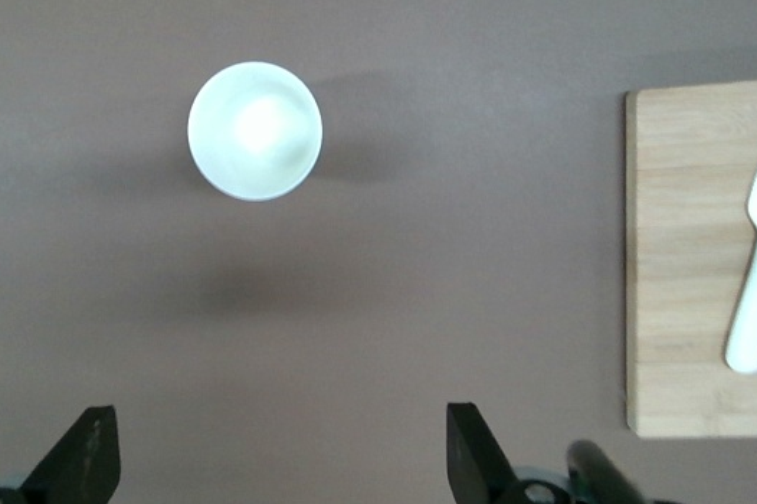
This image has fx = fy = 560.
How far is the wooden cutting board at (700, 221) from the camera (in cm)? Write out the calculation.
Real size ≈ 23.6 cm
Edge pixels: (700, 87), (700, 435)
Apparent size = 435 - 87 = 348 px
Depth = focal length × real size / apparent size = 560 × 23.6 / 348 = 38.0 cm
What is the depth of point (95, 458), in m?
0.134
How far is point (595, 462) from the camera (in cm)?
11.4
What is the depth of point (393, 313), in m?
0.401
